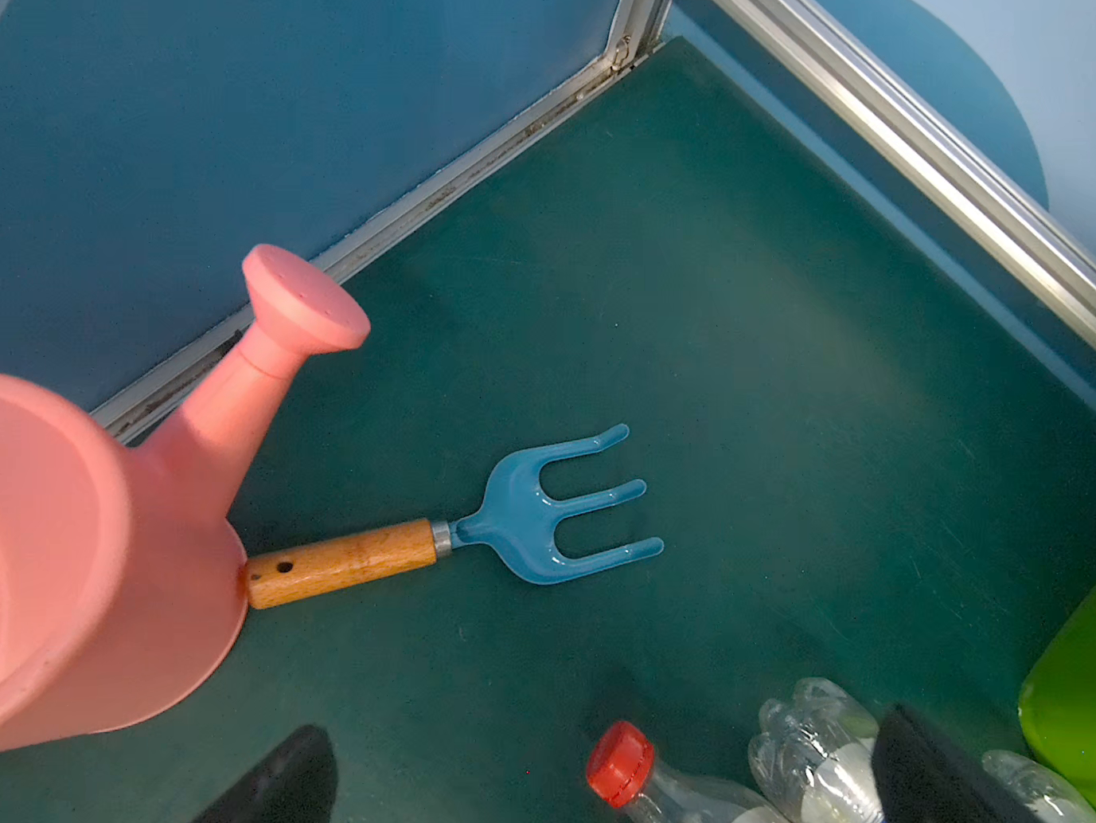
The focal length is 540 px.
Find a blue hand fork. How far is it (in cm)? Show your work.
Position in the image: (519, 517)
Edge pixels: (248, 596), (646, 487)
Size in pixels = √((646 - 248)² + (596 - 487)²) = 413 px
Actual size ≈ 19.8 cm
Depth = focal length × actual size / size in pixels = 540 × 19.8 / 413 = 25.9 cm
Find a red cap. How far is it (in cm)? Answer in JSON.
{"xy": [619, 766], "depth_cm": 22.6}
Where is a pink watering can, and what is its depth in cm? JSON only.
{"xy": [46, 557], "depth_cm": 13.5}
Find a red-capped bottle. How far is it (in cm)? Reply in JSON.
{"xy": [704, 819], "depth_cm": 22.7}
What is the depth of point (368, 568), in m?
0.24
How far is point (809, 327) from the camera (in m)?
0.39
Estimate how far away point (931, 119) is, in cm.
37.4
